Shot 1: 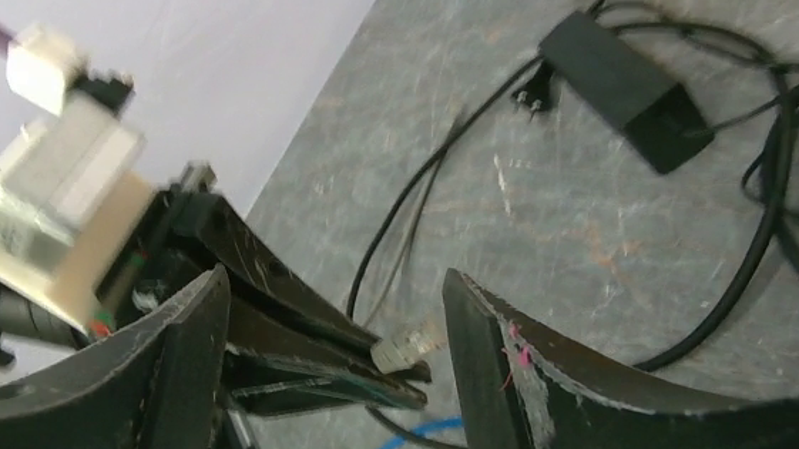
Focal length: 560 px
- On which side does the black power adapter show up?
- Right.
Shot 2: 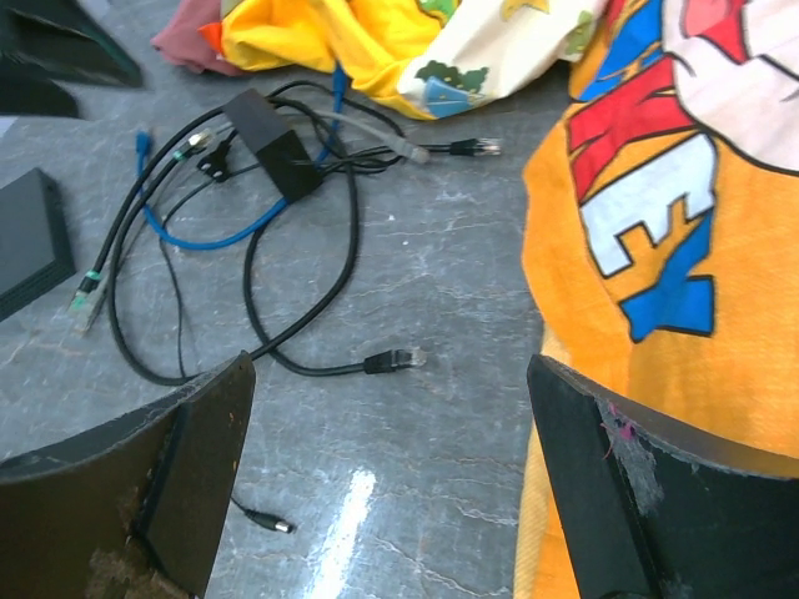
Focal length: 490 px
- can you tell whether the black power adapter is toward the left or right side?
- Left.
